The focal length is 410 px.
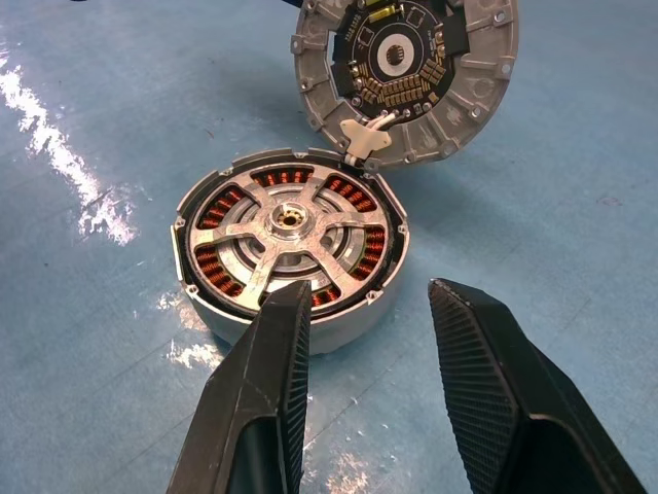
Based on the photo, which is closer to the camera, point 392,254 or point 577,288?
point 392,254

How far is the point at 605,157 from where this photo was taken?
23.5 cm

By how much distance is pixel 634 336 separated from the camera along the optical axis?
0.559 feet

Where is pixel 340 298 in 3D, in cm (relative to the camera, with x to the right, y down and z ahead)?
(0.6, 1.8, 14.9)

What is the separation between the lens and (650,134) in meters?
0.247

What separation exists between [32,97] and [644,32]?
46.4 centimetres

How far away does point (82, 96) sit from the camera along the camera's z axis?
28.3 centimetres

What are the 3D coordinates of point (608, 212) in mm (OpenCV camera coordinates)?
(150, -19, 211)

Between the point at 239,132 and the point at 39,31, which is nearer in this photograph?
the point at 239,132

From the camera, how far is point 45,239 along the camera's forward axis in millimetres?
207

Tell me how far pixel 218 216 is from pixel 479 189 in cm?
14.0

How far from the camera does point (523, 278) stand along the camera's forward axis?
0.618ft

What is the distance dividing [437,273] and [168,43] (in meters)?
0.284

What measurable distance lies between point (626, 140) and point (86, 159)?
0.329m

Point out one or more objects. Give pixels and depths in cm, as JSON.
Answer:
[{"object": "spoked rotor", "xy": [290, 218], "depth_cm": 16.8}]

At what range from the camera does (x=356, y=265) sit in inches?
6.39

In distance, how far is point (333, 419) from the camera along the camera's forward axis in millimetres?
153
